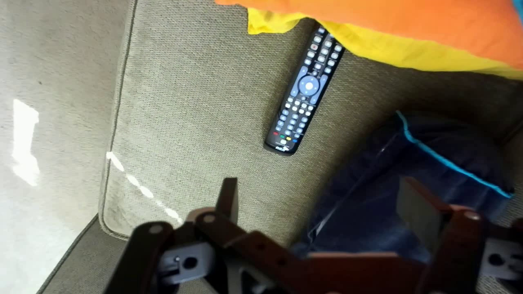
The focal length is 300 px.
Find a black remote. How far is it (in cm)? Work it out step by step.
Pixel: (305, 92)
Opposite edges: (289, 85), (320, 99)
Span in the image = √((320 - 289)² + (99 - 85)²) = 34 px
Actual span ≈ 4.6 cm
Distance from the camera = focal length × actual span / span in the image = 300 × 4.6 / 34 = 40.6 cm
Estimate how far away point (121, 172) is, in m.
0.501
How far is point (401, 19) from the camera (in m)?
0.241
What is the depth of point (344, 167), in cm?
41.6
